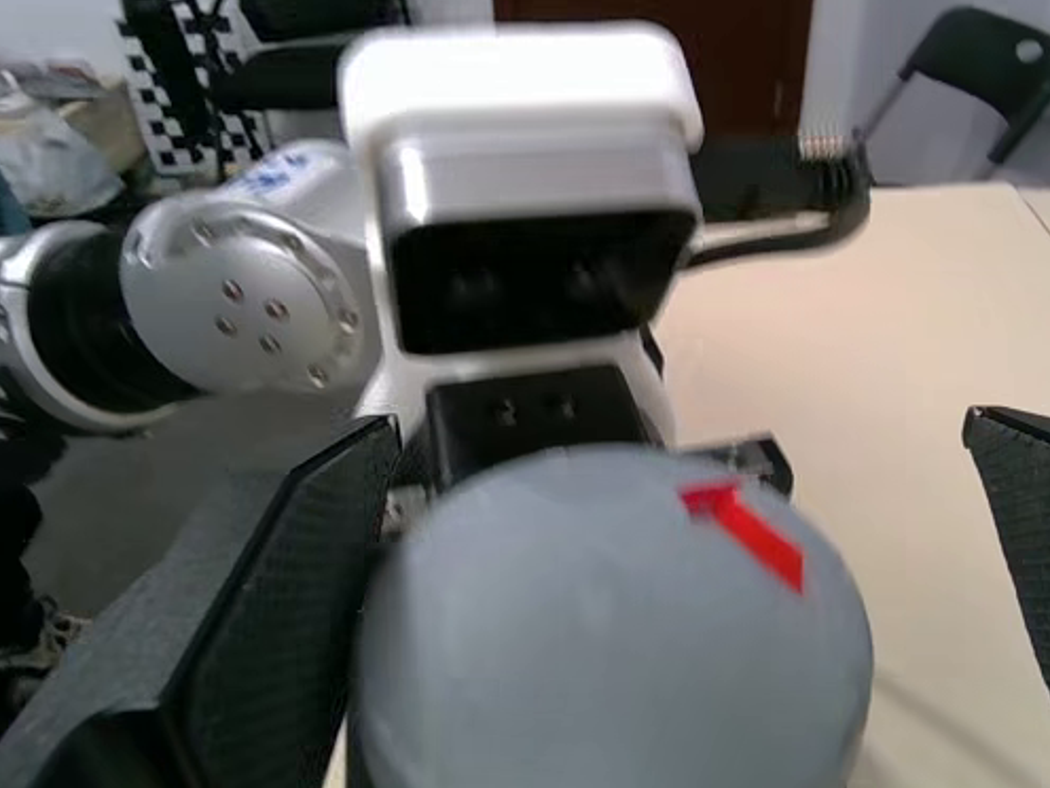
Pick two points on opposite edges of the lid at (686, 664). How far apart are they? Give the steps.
Physical span ≈ 4.7 cm
Opposite edges: (356, 664), (871, 664)
Span in the image = 871 − 356 = 515 px
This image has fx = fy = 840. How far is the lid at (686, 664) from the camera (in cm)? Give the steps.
Depth = focal length × physical span ÷ span in the image = 840 × 4.7 ÷ 515 = 7.7 cm
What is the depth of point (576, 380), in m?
0.142
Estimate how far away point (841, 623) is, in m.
0.076
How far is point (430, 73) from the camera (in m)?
0.103
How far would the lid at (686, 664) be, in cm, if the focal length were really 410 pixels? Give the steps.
Depth = focal length × physical span ÷ span in the image = 410 × 4.7 ÷ 515 = 3.7 cm
